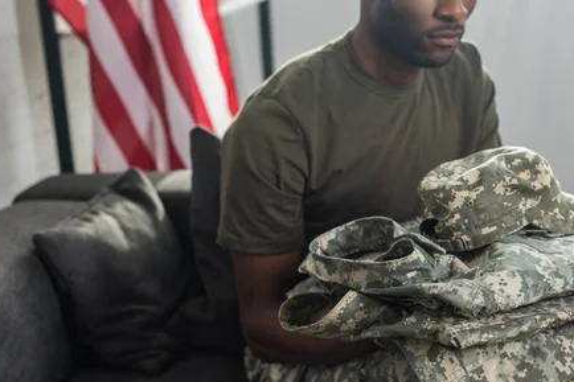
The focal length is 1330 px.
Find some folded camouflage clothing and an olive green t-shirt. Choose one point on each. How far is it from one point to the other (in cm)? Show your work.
Folded camouflage clothing: pixel (490, 290), depth ≈ 176.4 cm
Olive green t-shirt: pixel (344, 144), depth ≈ 210.1 cm
Difference in the image plane ≈ 29.2 cm
Depth difference = 210.1 - 176.4 = 33.7 cm
Straight-line distance = sqrt(difference in the image plane^2 + depth difference^2) = sqrt(29.2^2 + 33.7^2) = 44.6 cm
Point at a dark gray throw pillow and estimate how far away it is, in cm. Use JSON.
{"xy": [209, 257], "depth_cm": 229.7}
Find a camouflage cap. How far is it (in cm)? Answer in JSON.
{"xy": [499, 198], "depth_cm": 188.9}
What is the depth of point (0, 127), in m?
2.703
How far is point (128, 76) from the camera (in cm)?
284.1
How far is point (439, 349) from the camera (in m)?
1.794
